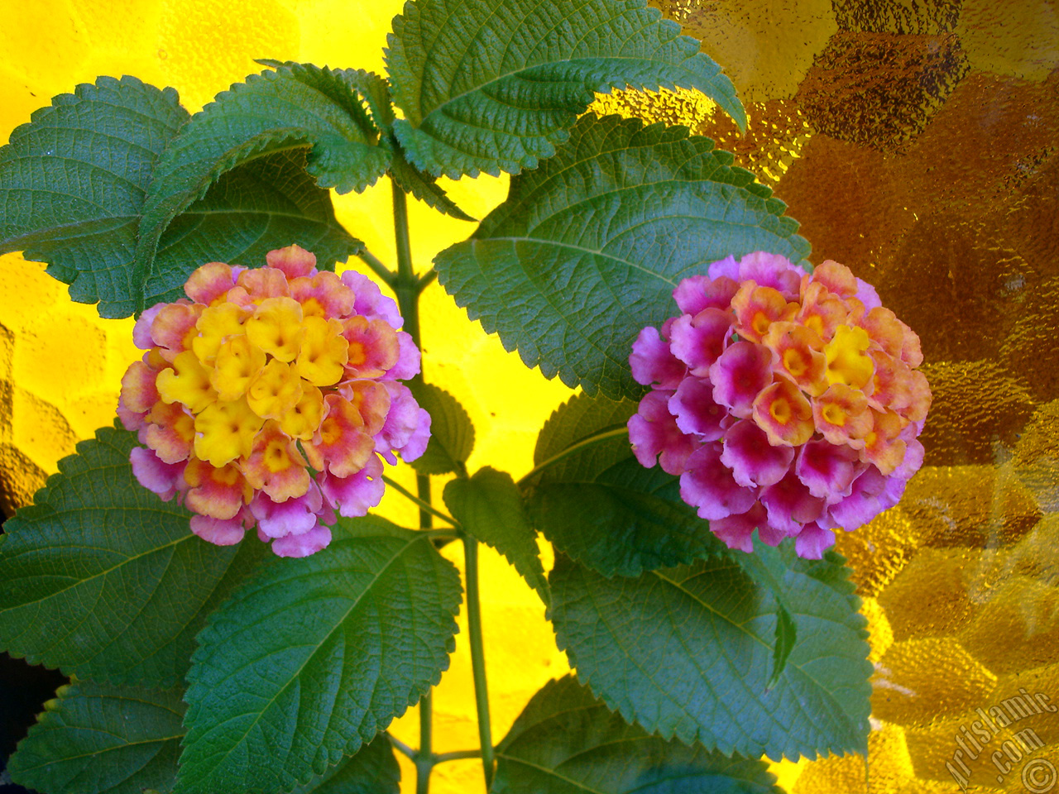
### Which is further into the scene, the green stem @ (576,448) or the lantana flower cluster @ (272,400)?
the green stem

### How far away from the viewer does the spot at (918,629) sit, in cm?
20.4 centimetres.

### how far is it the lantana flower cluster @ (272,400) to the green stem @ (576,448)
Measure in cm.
Roughly 5.2 centimetres in a straight line.

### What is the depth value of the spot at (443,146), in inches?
Depth: 5.9 inches.

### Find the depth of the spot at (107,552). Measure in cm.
16.3 centimetres, roughly.

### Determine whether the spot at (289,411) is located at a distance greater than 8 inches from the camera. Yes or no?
no

